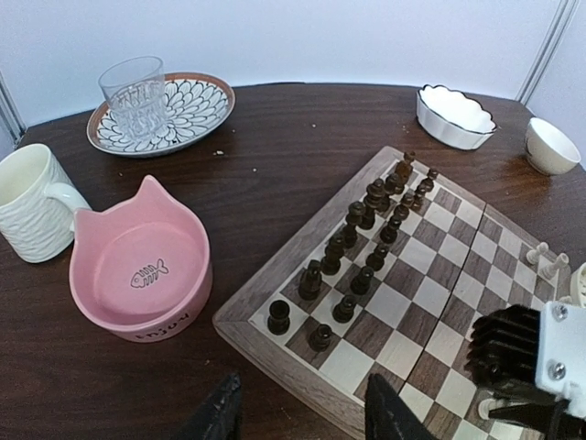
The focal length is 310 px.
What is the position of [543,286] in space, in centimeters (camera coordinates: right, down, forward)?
(26.0, 6.2, 25.8)

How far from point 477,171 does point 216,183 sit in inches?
14.25

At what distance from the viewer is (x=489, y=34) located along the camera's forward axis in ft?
1.626

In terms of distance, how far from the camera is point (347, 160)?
37.5 centimetres

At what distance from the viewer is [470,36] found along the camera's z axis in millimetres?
498

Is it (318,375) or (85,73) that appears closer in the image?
(318,375)

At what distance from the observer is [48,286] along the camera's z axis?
233mm

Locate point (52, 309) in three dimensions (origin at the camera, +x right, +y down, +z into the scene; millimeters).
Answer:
(-236, 76, 220)

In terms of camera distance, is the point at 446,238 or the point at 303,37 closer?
the point at 446,238

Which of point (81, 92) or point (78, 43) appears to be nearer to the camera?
point (78, 43)

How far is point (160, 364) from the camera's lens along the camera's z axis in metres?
0.211

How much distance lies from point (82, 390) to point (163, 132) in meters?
0.318

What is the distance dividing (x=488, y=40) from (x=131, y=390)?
0.832m

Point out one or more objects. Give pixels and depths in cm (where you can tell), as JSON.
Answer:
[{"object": "glass", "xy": [135, 96]}, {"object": "patterned plate", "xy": [196, 105], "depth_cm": 41.2}, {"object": "white mug", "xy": [32, 210], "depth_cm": 20.7}, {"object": "pink cat bowl", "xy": [136, 270], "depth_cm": 24.8}]

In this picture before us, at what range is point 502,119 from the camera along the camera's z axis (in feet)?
1.745

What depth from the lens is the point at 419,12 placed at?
44.7 cm

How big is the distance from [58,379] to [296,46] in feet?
1.830

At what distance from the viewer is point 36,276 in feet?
0.775
